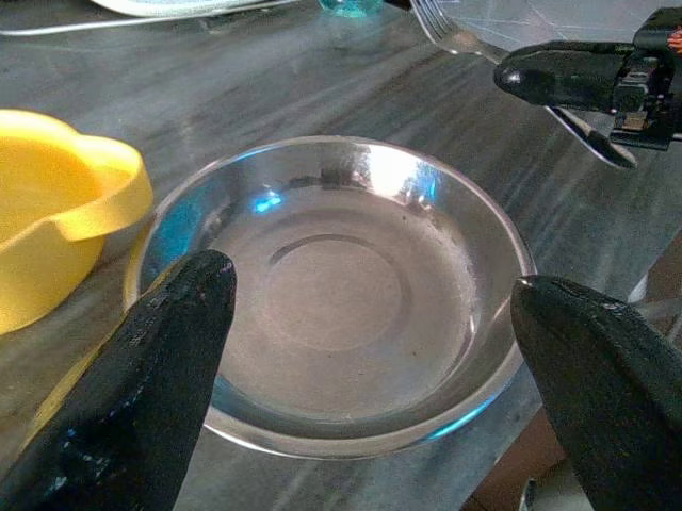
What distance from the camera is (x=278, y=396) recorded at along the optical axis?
0.163m

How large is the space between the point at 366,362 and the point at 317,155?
112 mm

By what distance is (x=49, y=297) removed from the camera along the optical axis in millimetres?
163

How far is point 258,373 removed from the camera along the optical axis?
169 millimetres

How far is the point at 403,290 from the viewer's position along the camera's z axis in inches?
7.95

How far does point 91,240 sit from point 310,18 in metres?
0.358

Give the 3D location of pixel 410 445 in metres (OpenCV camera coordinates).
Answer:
(0.021, 0.059, 0.131)

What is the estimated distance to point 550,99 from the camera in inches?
9.39

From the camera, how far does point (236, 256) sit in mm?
205

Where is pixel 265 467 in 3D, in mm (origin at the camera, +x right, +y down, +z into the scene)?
(-27, 76, 151)

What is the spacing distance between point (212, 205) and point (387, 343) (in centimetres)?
10.3

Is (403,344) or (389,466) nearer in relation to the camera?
(389,466)

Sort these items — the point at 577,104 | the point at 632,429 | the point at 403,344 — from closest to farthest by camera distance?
the point at 632,429 < the point at 403,344 < the point at 577,104

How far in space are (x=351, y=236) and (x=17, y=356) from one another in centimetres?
15.3

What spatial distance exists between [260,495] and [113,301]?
107 mm

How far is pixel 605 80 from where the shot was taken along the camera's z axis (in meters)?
0.205

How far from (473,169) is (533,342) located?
0.649 ft

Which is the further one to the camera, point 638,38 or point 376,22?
point 376,22

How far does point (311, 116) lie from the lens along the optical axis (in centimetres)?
30.9

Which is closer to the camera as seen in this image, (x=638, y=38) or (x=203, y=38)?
(x=638, y=38)

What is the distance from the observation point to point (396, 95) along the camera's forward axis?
337 mm

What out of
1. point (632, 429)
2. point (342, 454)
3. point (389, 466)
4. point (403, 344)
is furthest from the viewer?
point (403, 344)

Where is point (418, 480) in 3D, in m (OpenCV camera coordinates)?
(0.027, 0.082, 0.152)
